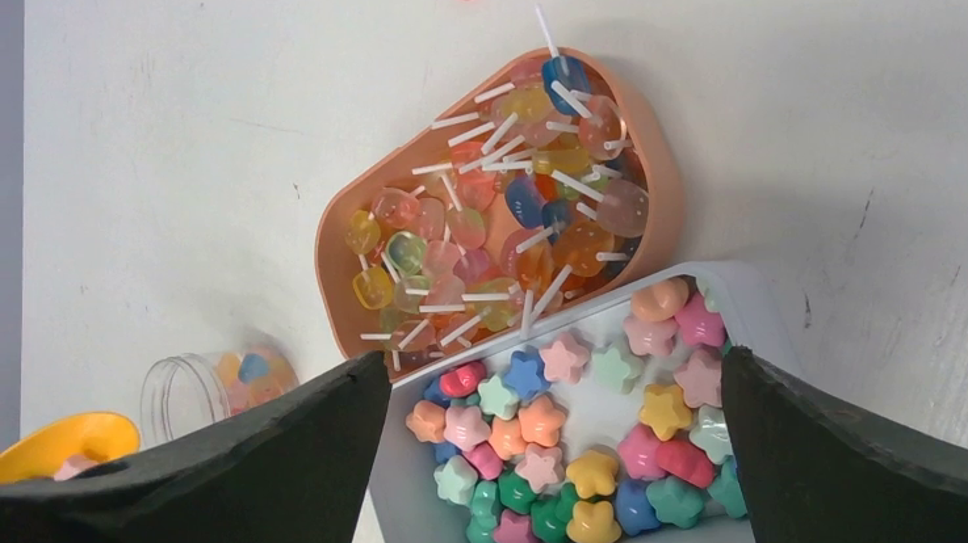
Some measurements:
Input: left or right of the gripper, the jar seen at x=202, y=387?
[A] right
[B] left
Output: B
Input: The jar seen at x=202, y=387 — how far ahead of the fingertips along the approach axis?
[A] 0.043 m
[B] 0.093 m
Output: B
